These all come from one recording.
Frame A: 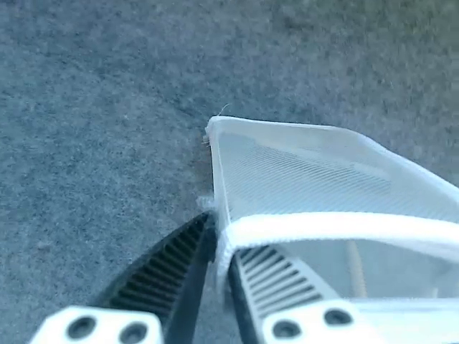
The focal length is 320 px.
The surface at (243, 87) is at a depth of 30cm.
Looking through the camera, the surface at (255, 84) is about 30cm away.
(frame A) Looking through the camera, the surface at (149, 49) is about 30cm away.
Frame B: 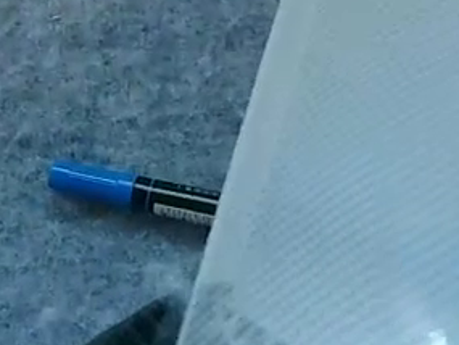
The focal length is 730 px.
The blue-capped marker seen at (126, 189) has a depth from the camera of 21cm.
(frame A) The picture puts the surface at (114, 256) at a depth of 29cm.
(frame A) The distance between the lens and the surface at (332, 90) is 30cm.
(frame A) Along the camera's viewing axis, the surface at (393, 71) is 30cm out.
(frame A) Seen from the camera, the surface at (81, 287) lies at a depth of 29cm.
